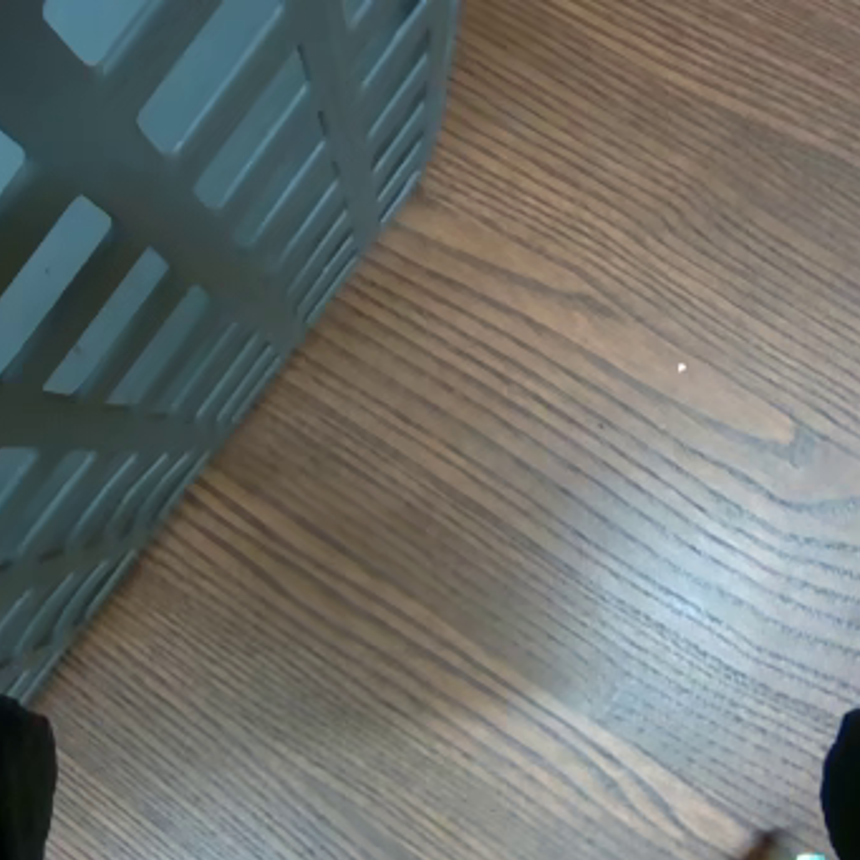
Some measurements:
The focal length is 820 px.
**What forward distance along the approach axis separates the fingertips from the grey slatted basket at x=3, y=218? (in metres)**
About 0.03 metres.

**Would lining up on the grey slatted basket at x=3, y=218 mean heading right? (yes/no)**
No.

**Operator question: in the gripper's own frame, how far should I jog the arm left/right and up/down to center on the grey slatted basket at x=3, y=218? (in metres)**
Left: 0.05 metres, up: 0.05 metres.

